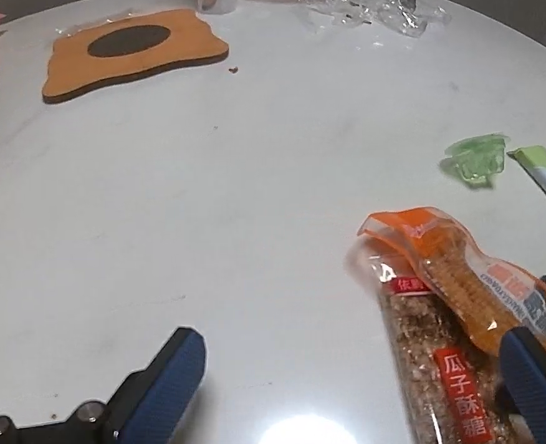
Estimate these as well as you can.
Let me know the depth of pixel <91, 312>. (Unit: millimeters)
Roughly 162 millimeters.
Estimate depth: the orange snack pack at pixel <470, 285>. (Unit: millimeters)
Roughly 145 millimeters.
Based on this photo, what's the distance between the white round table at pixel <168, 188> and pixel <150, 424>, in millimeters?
Roughly 157 millimeters.
